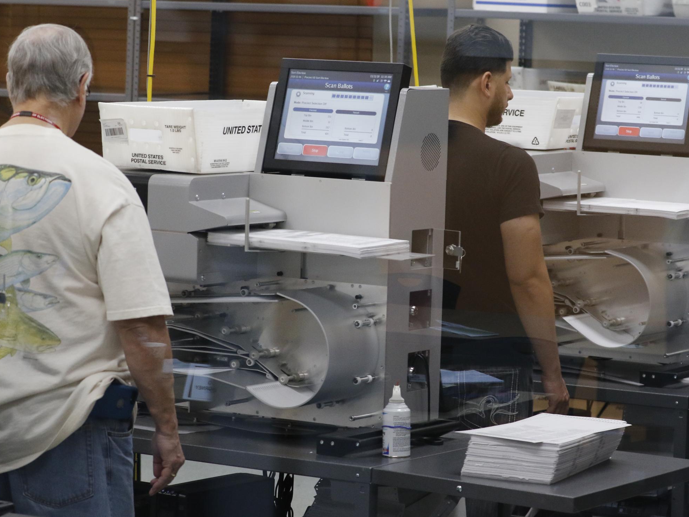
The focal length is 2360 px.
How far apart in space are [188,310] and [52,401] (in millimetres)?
1192

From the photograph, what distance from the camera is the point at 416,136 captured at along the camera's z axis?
503 centimetres

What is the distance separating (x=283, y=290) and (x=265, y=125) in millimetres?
416

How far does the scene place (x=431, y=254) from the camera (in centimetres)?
514

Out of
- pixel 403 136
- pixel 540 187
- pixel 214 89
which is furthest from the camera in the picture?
pixel 214 89

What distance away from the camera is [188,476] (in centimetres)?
546

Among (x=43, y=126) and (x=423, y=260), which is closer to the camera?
(x=43, y=126)

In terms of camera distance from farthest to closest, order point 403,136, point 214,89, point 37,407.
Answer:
point 214,89 > point 403,136 > point 37,407

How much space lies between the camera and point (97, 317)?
4.07m

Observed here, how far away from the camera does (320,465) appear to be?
482 centimetres

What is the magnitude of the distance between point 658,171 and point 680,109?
7.0 inches

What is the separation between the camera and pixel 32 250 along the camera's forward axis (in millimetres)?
3994

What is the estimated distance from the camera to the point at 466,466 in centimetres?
455

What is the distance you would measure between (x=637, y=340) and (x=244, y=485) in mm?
1187

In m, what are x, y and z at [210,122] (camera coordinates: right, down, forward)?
(-0.29, -0.30, 5.20)

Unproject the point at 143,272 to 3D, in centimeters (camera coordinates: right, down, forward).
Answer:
(-34, 2, 401)

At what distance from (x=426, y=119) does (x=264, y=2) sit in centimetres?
432

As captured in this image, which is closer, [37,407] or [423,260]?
[37,407]

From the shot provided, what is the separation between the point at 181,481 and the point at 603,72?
1.96m

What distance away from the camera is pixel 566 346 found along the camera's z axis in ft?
21.4

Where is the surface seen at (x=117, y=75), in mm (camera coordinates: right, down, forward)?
(-914, -735, 9504)

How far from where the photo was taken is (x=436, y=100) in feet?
16.8
